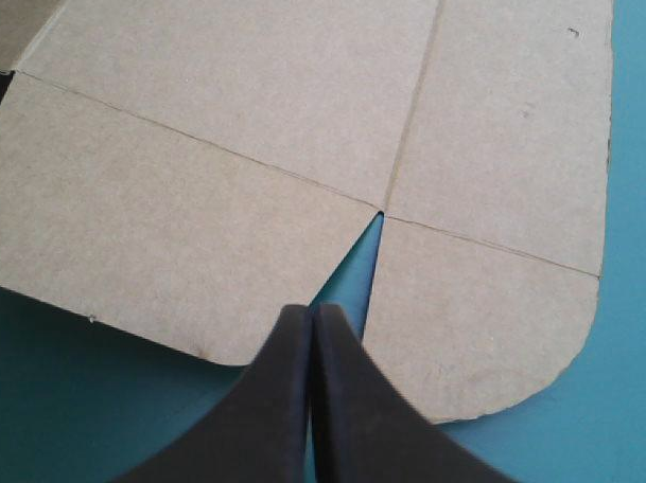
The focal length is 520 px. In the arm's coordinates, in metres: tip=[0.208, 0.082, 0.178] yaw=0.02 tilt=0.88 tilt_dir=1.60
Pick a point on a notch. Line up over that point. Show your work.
Notch: at (354, 261)
Spot straight below the gripper: (308, 409)
Error right in the picture ~ 0.020 m
Error up in the picture ~ 0.062 m
Picture right, in the arm's axes = (cos(yaw), sin(yaw)) = (cos(0.02), sin(0.02)) = (1.000, 0.020)
Picture up, in the arm's axes = (-sin(yaw), cos(yaw)) = (-0.020, 1.000)
Move = error right * picture right + error up * picture up = 0.020 * (1.000, 0.020) + 0.062 * (-0.020, 1.000) = (0.019, 0.062) m
Target = tip + move = (0.208, 0.082) + (0.019, 0.062) = (0.227, 0.144) m
Distance to move = sqrt(0.019**2 + 0.062**2) = 0.065 m
Lined up to begin with (within 0.02 m)? 0.065 >= 0.02, so no
